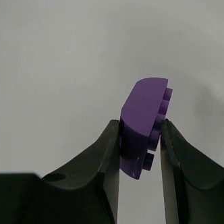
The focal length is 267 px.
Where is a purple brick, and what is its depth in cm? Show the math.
Location: (145, 107)
Opposite edges: (126, 174), (153, 77)
Size in pixels = √((153 - 126)² + (174 - 77)²) = 101 px
Actual size ≈ 5.8 cm
Depth = focal length × actual size / size in pixels = 267 × 5.8 / 101 = 15.3 cm
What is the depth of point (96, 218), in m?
0.066
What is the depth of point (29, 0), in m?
0.498
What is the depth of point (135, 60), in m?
0.431
